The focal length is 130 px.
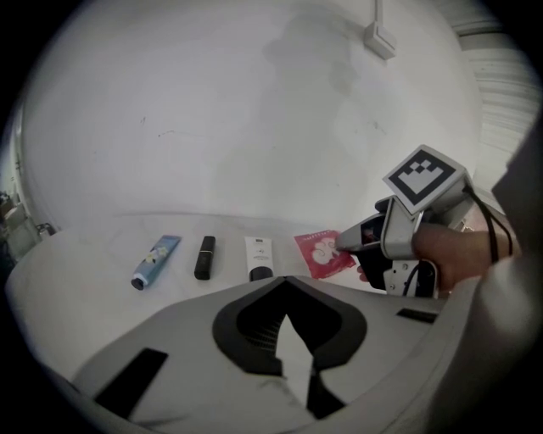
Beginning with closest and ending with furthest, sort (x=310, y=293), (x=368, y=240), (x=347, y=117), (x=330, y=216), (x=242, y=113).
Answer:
1. (x=310, y=293)
2. (x=368, y=240)
3. (x=242, y=113)
4. (x=347, y=117)
5. (x=330, y=216)

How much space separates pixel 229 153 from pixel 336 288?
277 mm

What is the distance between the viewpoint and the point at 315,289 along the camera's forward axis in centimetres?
7.9

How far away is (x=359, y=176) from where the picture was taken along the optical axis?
30.2 centimetres

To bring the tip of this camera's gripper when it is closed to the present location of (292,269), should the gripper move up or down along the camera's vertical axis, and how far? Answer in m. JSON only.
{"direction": "down", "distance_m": 0.038}

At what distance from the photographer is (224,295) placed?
0.235 ft

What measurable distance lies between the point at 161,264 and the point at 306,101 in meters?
0.388

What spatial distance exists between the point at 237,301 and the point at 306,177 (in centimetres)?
27.5

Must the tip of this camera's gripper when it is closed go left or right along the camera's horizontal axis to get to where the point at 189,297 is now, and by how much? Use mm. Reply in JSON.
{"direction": "left", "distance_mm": 115}

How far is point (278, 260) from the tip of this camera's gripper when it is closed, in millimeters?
106

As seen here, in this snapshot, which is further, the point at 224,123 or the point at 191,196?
the point at 191,196

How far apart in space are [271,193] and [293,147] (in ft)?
0.367

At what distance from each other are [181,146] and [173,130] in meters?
0.041

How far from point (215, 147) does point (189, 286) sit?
0.249 metres

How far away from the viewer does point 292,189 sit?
29.3cm

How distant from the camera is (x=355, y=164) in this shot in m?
0.284

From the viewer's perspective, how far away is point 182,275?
143mm

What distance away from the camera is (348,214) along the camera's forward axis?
34.5 centimetres

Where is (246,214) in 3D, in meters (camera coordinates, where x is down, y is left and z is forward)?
(-0.002, 0.074, 0.301)

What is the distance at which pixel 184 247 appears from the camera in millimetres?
184

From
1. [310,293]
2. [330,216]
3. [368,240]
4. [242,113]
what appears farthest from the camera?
[330,216]

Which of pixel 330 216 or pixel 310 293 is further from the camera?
pixel 330 216

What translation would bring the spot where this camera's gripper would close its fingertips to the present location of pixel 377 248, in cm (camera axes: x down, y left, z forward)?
(-1.3, -11.1, 1.6)

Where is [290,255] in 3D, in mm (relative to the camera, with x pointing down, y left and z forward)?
(76, -25, 230)

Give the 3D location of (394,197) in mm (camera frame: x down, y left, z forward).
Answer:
(-16, -113, 97)

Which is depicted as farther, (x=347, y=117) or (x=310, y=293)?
(x=347, y=117)

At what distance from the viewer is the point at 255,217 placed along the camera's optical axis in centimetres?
30.9
